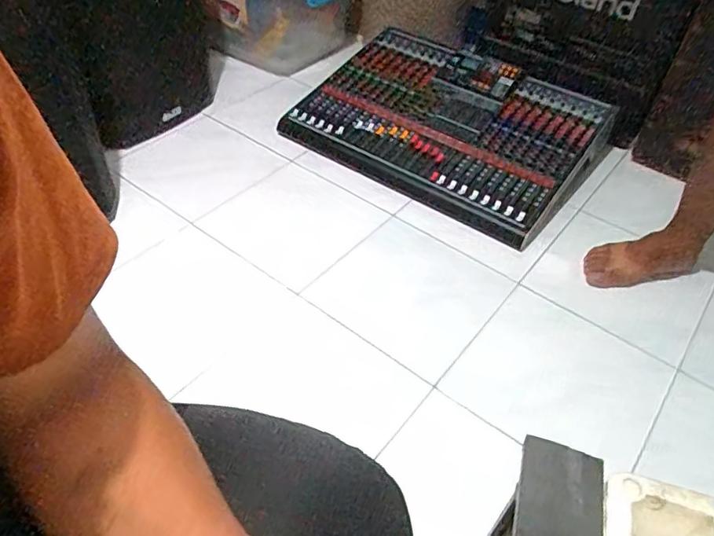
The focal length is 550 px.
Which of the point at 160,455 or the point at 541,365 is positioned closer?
the point at 160,455

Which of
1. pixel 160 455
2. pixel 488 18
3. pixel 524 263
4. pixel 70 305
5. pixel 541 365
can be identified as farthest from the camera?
pixel 488 18

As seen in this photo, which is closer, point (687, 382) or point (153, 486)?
point (153, 486)

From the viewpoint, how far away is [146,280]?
110.8 cm

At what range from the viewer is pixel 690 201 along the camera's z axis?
1.34 metres

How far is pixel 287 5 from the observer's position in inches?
63.20

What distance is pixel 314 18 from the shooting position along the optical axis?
1628 mm

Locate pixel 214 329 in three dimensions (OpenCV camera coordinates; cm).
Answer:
(-27.3, 11.8, 105.3)

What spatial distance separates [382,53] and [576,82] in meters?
0.65

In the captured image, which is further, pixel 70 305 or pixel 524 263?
pixel 524 263

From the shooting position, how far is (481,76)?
150.8 cm

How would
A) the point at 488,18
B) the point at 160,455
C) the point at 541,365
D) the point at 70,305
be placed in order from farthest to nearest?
1. the point at 488,18
2. the point at 541,365
3. the point at 160,455
4. the point at 70,305

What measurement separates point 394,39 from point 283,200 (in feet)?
2.11

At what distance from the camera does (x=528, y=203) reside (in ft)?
3.91

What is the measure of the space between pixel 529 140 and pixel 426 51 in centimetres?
44.2

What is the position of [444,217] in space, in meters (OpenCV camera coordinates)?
(0.193, -0.111, 1.202)

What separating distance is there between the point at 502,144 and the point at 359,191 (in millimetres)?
381

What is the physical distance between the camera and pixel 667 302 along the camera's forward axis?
43.05 inches

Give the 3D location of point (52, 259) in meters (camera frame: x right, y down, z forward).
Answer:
(-0.167, -0.005, 0.301)

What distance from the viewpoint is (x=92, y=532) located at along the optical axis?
33.4 cm

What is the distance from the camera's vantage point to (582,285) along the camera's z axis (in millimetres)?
1110

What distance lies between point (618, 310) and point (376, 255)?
488 mm

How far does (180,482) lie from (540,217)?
1.01 meters
